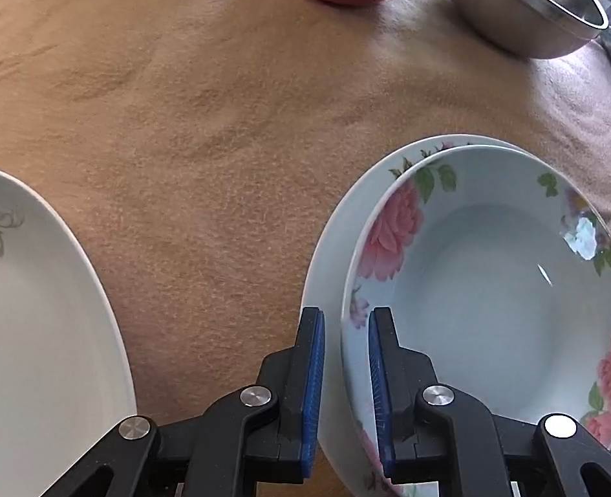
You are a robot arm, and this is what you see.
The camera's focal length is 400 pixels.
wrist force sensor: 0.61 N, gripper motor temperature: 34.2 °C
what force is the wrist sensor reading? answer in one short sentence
the wrist force sensor reads 0.61 N.
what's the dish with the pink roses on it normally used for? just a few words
serving or eating food
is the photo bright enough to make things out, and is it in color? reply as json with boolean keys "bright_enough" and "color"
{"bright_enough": true, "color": true}
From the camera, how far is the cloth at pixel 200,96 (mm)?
~189 millimeters
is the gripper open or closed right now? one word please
open
